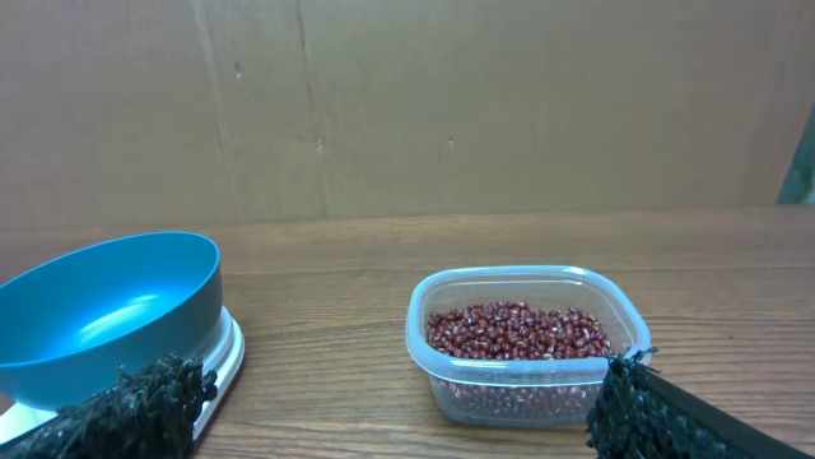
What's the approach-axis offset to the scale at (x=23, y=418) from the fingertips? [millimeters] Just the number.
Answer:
140
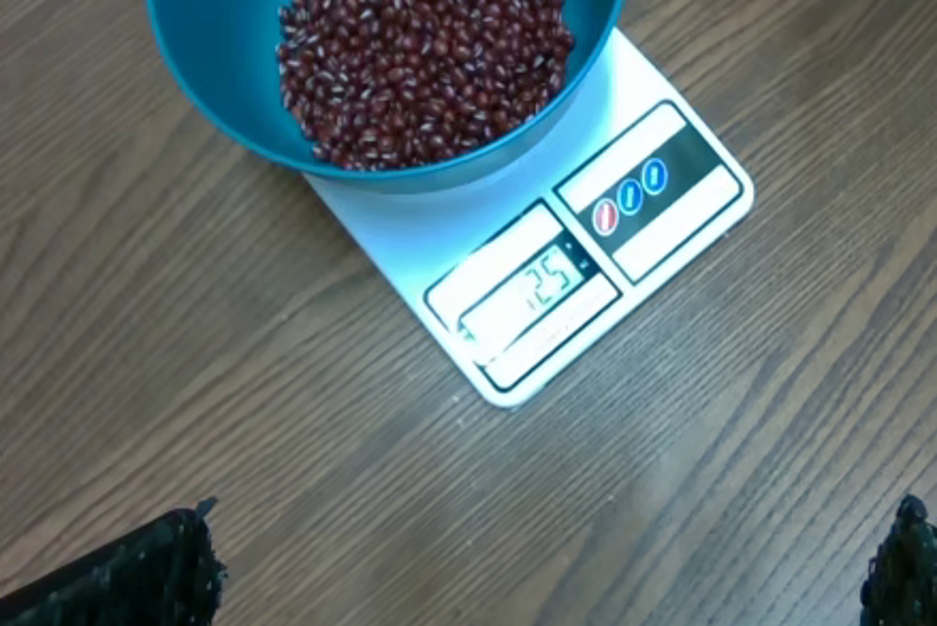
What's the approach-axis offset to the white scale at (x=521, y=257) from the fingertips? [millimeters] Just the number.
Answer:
207
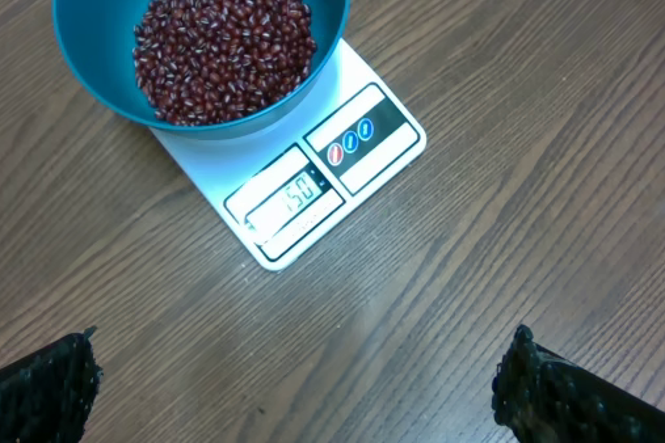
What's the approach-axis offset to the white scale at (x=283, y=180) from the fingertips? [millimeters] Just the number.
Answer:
207
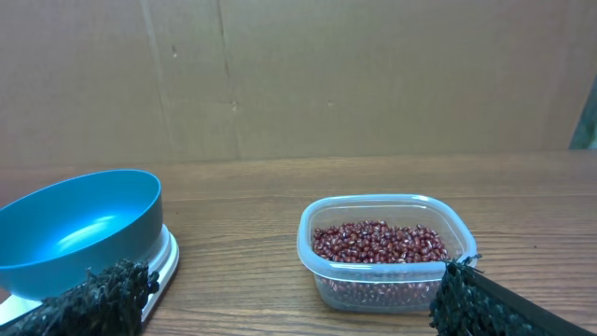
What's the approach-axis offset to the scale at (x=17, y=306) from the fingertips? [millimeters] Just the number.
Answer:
140
